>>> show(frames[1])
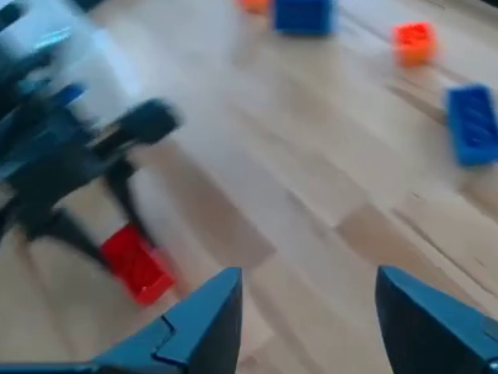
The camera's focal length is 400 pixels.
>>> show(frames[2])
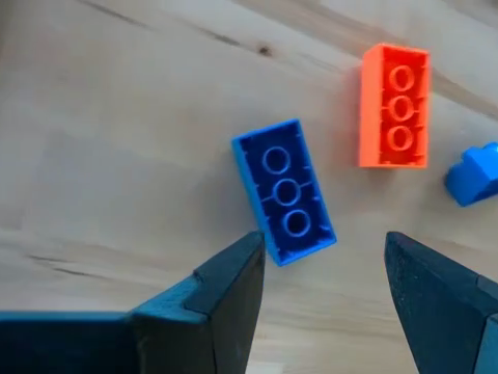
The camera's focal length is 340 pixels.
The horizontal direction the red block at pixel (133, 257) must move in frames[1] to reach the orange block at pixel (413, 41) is right.
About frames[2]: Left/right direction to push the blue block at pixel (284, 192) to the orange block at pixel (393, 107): right.
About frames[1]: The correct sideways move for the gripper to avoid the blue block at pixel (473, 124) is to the left.
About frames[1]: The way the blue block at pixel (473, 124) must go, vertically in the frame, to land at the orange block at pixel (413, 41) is up.
